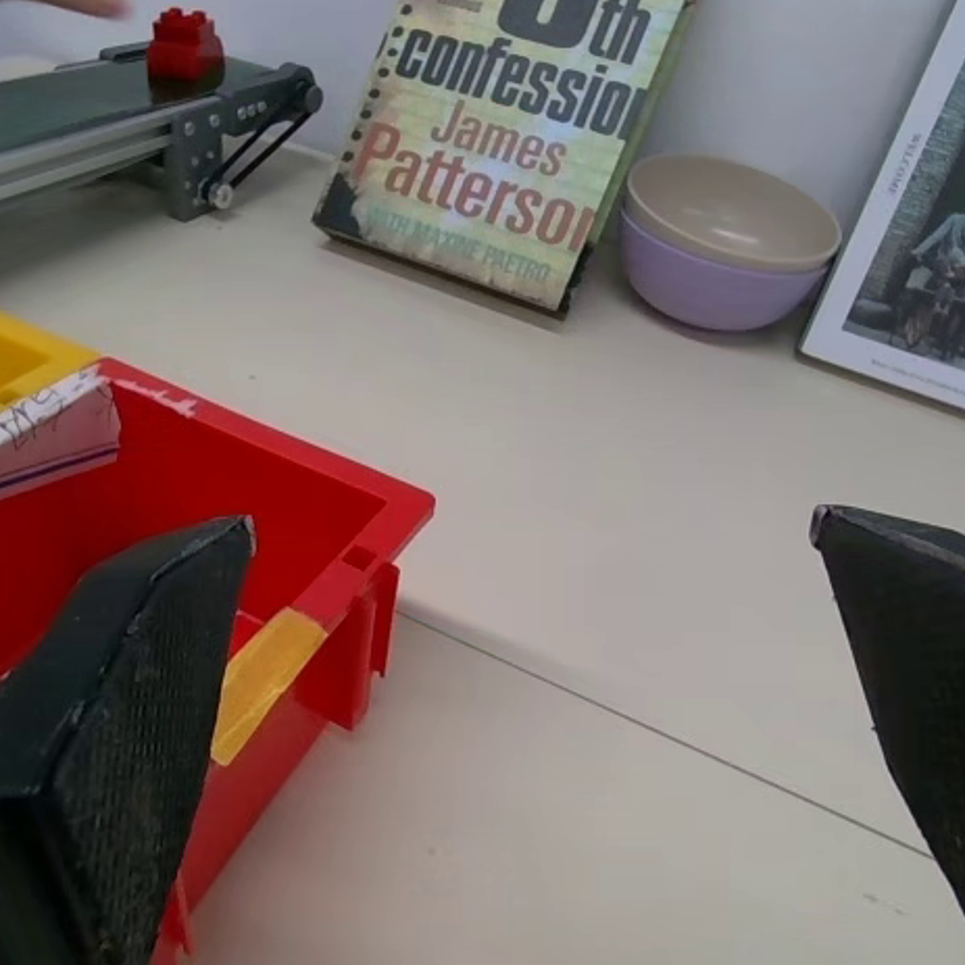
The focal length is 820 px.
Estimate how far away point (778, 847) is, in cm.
25.2
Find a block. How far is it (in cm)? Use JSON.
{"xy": [182, 42], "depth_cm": 53.3}
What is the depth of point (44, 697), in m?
0.06
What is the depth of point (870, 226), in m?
0.50
